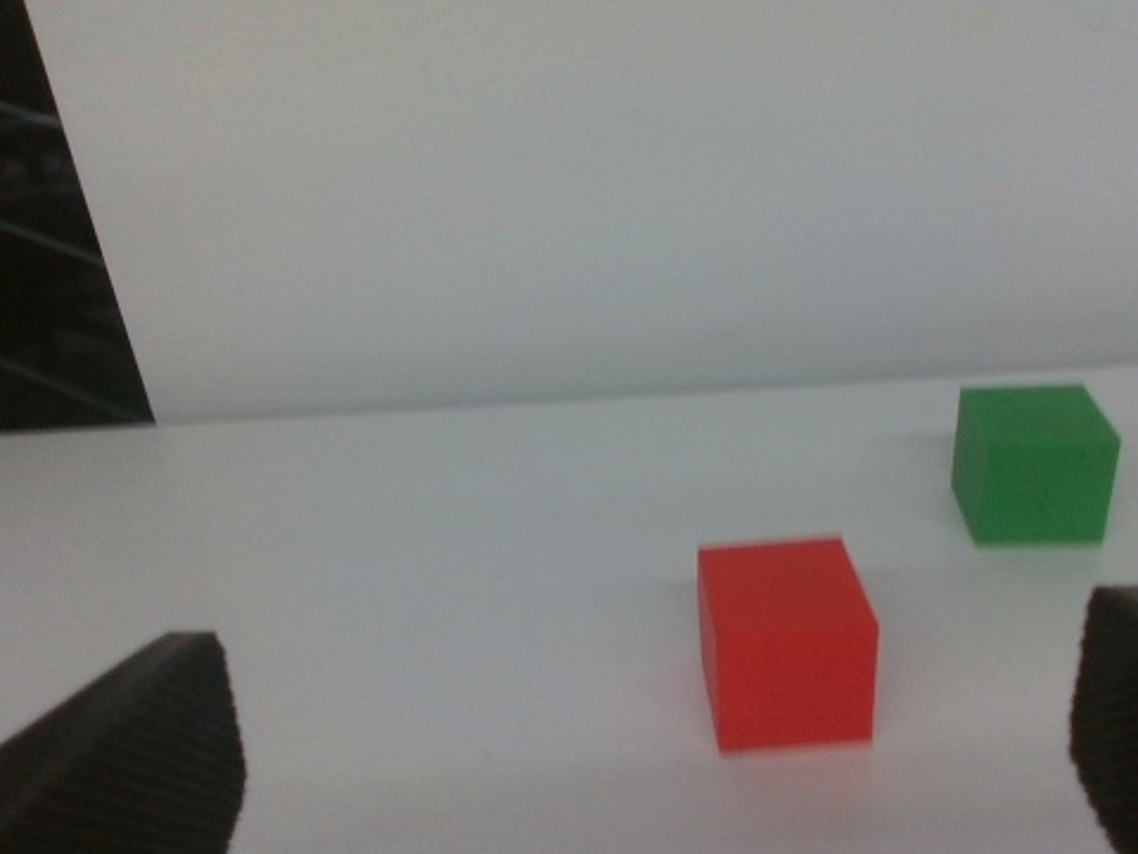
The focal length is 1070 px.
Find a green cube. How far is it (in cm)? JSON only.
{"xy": [1034, 463], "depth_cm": 43.1}
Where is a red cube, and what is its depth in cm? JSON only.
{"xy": [785, 641], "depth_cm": 33.3}
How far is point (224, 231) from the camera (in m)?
0.580
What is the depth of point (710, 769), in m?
0.350
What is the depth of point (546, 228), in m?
0.587
